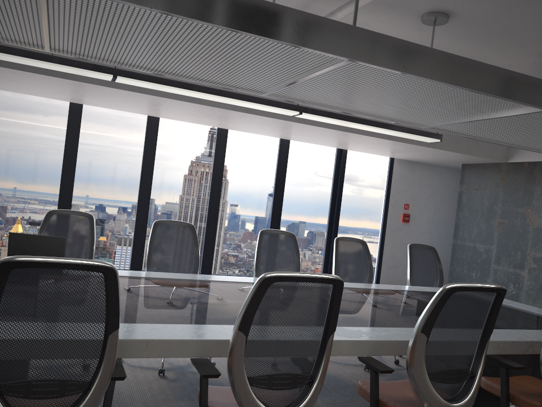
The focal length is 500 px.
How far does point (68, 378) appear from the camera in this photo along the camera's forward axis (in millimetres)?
1895

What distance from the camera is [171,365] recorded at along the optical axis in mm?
4137

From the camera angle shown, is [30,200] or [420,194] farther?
[420,194]

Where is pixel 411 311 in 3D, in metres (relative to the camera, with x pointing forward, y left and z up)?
(3.78, -1.05, -0.81)

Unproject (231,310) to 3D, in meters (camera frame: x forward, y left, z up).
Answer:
(3.07, 0.24, -0.66)

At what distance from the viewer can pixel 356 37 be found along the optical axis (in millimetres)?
2882

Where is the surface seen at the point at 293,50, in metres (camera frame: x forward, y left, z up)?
(2.89, -0.13, 0.88)

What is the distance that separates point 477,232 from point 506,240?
2.07 feet

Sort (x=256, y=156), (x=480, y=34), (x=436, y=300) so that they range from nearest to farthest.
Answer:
(x=436, y=300)
(x=480, y=34)
(x=256, y=156)

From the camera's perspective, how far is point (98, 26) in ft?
9.42

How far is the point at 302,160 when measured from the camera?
29.5 feet

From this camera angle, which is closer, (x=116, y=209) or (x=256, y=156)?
(x=116, y=209)

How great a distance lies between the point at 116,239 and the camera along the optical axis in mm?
7807

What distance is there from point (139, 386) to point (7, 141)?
16.5ft

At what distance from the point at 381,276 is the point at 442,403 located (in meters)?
7.30

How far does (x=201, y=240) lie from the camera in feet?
27.4

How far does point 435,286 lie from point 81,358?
4537mm

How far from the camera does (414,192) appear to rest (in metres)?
9.86

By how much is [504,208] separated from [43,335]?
7883mm

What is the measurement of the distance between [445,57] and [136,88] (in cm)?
389

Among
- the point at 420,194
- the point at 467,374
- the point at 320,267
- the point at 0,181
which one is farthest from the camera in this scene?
the point at 420,194

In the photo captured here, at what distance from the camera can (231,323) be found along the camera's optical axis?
276 cm

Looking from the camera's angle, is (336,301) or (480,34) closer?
(336,301)
